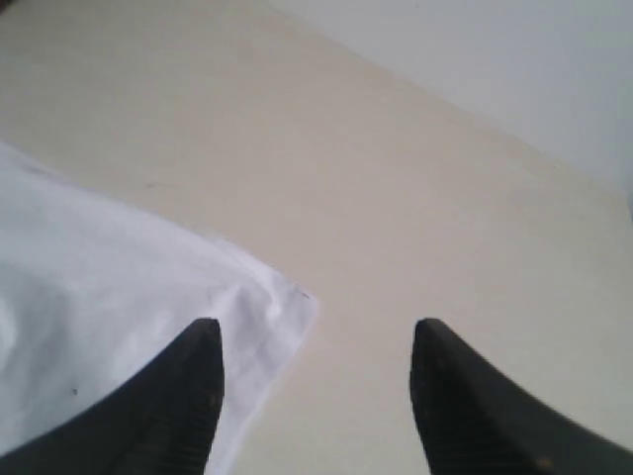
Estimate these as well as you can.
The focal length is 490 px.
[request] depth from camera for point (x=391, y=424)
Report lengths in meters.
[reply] 0.331 m
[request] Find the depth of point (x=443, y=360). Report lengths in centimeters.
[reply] 9.5 cm
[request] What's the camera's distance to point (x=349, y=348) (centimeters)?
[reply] 35.1 cm
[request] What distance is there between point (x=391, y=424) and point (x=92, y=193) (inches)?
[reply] 10.2 in
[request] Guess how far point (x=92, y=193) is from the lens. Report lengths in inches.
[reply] 13.6 in
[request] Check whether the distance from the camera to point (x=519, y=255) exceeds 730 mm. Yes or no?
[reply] no
